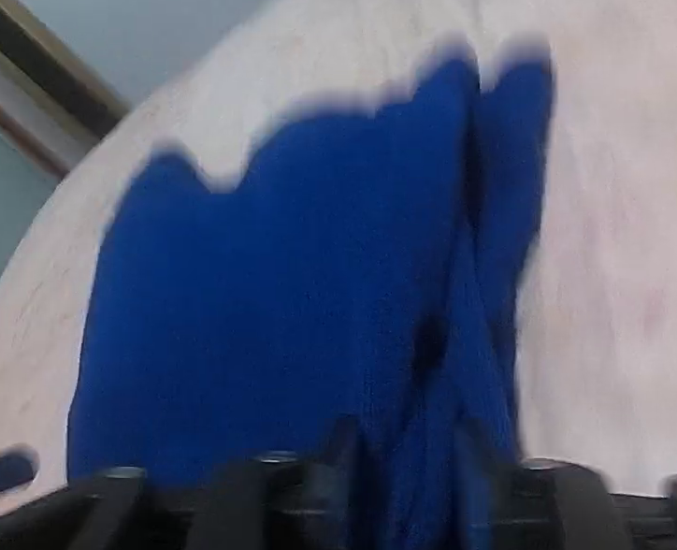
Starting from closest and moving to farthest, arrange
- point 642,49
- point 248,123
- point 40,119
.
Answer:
point 642,49 < point 248,123 < point 40,119

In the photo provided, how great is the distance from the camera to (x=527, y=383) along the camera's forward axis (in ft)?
0.598

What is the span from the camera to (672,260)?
6.72 inches

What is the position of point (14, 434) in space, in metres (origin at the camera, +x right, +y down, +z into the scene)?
(-0.238, 0.115, 0.459)

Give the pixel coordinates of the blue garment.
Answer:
[280,257]

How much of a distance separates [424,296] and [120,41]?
1.547 m

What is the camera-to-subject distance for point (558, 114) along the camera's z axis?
0.247 meters

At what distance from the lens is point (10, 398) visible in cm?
51.6

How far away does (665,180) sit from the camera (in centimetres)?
18.9

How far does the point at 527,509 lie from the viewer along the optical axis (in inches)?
3.51

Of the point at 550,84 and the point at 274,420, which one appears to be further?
the point at 550,84

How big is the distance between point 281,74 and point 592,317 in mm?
405

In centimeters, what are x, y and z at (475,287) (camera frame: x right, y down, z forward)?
(3.9, 0.4, 19.6)

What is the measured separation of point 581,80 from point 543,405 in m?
0.139

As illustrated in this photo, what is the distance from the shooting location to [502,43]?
1.027 feet

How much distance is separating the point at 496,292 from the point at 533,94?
3.51 inches

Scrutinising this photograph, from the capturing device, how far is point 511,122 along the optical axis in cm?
24.0

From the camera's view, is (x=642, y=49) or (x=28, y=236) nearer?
(x=642, y=49)
